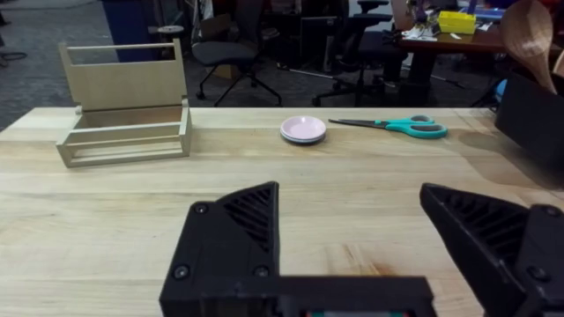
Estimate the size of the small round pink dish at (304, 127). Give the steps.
Real span ≈ 8.0 cm
Edge pixels: (280, 128), (325, 128)
Span in the image = 325 − 280 = 45 px
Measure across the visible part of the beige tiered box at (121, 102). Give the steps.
Real span ≈ 18.1 cm
Edge pixels: (80, 104), (187, 101)
Span in the image = √((187 − 80)² + (104 − 101)²) = 107 px
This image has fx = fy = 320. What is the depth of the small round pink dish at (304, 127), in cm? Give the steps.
Depth = focal length × real span ÷ span in the image = 320 × 8.0 ÷ 45 = 56.9 cm
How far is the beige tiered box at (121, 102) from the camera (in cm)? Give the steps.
Depth = focal length × real span ÷ span in the image = 320 × 18.1 ÷ 107 = 54.1 cm
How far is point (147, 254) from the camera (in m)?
0.363
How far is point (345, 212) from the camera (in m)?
0.417
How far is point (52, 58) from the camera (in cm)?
399.0
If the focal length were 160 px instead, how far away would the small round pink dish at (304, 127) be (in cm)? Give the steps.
Depth = focal length × real span ÷ span in the image = 160 × 8.0 ÷ 45 = 28.4 cm
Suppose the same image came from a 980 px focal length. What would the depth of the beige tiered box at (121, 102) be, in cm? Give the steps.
Depth = focal length × real span ÷ span in the image = 980 × 18.1 ÷ 107 = 165.8 cm
